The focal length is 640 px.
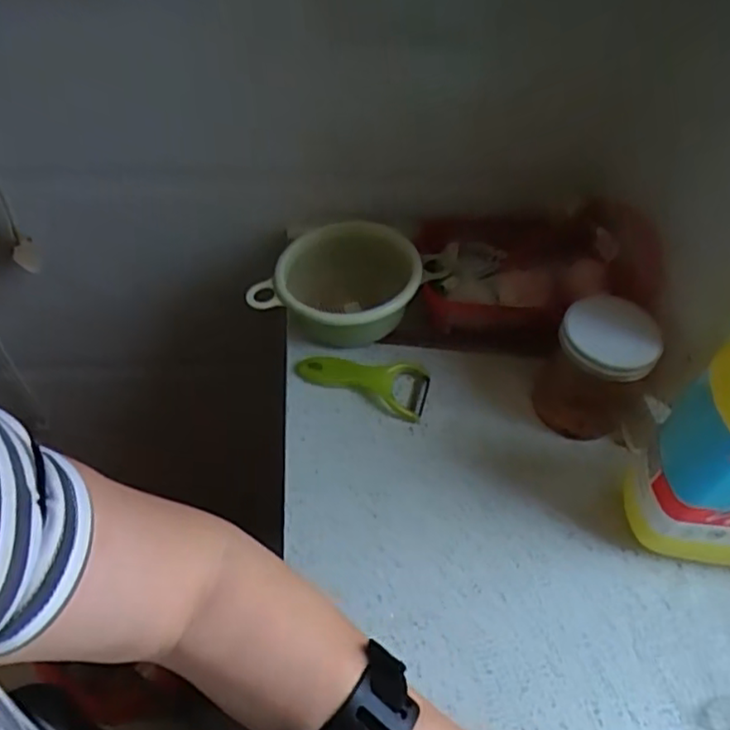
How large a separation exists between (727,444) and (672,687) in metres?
0.20

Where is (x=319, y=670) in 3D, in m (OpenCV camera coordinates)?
(-0.024, 0.158, 0.329)

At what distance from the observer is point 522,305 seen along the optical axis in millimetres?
635

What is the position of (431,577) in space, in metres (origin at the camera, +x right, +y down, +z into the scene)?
(0.054, 0.172, 0.516)

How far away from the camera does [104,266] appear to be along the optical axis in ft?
2.52

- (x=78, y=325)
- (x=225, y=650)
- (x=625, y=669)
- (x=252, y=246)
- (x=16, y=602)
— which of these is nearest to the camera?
(x=16, y=602)

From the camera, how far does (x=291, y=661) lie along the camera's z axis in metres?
0.33

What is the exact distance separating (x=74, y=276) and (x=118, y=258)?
7.1 cm

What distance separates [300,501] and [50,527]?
1.080ft

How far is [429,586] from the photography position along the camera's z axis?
0.51 metres

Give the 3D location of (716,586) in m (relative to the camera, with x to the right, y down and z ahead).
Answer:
(0.287, 0.181, 0.521)

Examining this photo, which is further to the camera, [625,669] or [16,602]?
[625,669]

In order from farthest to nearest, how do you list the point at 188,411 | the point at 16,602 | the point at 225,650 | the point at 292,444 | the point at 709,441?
the point at 188,411 → the point at 292,444 → the point at 709,441 → the point at 225,650 → the point at 16,602

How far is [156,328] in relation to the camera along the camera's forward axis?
2.770 feet

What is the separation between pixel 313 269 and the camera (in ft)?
2.26

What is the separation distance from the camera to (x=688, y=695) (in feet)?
1.54

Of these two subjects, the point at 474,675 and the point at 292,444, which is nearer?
the point at 474,675

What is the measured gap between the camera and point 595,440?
606 millimetres

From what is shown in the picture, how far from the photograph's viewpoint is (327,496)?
0.56 meters

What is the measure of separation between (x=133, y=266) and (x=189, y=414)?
9.75 inches

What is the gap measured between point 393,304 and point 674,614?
1.142ft

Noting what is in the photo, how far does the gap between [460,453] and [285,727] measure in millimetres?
308

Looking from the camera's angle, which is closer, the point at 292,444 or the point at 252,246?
the point at 292,444
